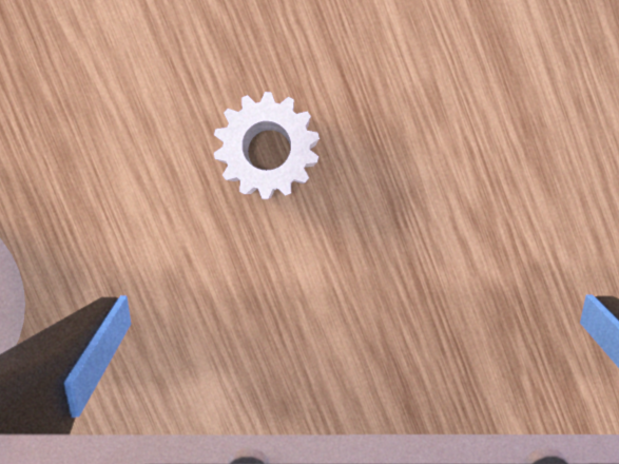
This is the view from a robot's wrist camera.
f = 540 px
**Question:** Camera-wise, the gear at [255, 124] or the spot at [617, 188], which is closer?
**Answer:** the gear at [255, 124]

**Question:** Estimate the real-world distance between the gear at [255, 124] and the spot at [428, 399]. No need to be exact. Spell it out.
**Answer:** ninety-six millimetres

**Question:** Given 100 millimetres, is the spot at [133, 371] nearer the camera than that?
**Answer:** no

